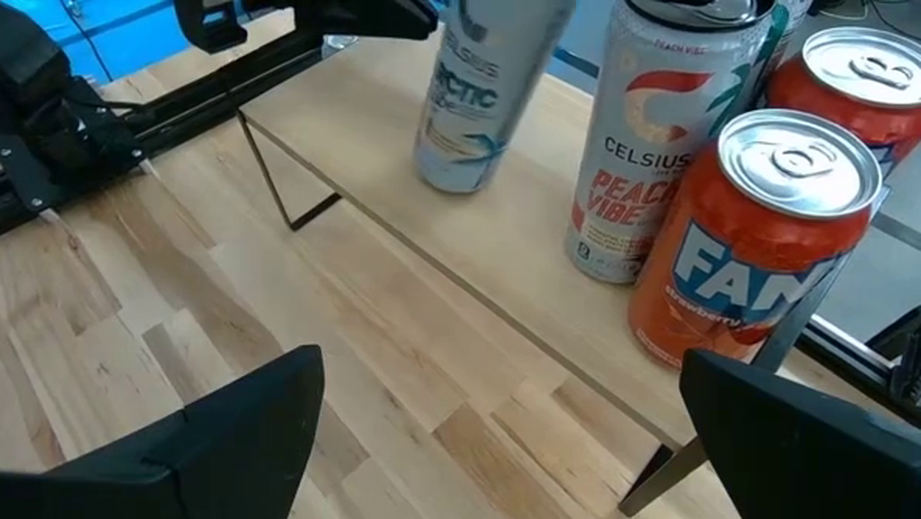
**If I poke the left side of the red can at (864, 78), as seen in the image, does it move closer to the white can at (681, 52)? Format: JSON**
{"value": "no"}

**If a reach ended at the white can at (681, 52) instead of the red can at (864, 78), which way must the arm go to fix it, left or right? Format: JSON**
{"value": "right"}

